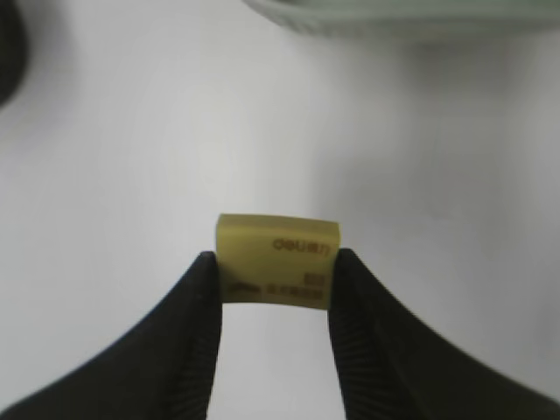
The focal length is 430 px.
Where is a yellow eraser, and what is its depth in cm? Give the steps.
Pixel: (275, 260)
Edges: (217, 257), (333, 264)
Apparent size = sqrt((333 - 217)**2 + (264 - 257)**2) = 116 px
Actual size ~ 2.9 cm
Distance = focal length * actual size / apparent size = 430 * 2.9 / 116 = 10.8 cm
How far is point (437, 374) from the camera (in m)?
0.065
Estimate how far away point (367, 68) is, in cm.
18.8
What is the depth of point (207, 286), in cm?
9.6
